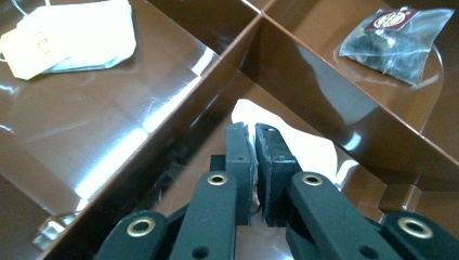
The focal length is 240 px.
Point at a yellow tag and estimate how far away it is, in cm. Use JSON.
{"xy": [34, 51], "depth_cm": 12.2}
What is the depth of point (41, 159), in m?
0.116
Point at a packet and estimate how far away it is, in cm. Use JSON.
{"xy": [389, 42], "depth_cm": 14.5}
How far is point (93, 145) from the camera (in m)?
0.122
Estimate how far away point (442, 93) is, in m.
0.166
